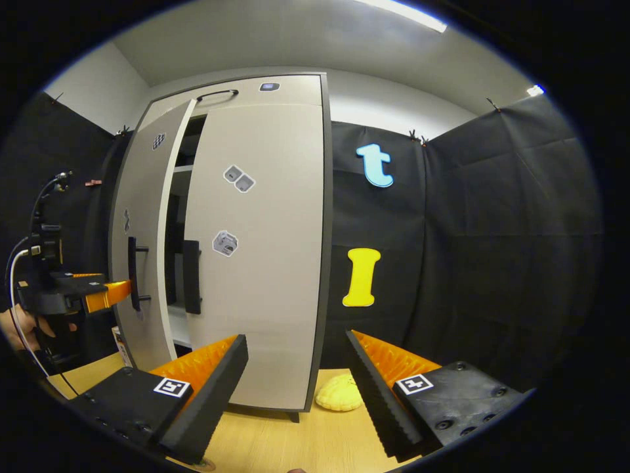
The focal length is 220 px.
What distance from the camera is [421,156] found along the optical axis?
41.90 inches

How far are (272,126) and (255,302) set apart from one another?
37.2cm

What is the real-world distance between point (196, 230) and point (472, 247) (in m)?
0.995

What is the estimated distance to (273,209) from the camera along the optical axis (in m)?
0.343

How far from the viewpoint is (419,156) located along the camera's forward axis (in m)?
1.064

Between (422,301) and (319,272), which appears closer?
(319,272)

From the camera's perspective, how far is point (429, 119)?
1.167m

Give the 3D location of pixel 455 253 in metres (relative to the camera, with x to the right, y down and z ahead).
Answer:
(0.666, 0.086, 0.827)

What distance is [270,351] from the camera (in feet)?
1.099

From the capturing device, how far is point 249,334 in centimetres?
33.0

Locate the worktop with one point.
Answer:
(291, 439)

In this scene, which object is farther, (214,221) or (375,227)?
(375,227)

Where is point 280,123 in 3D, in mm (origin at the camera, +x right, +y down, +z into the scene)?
(-61, -252, 353)

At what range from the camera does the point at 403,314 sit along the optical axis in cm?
102.1

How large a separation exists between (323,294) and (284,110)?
414 millimetres

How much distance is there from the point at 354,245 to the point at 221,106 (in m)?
0.853

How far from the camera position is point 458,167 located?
82.0 cm
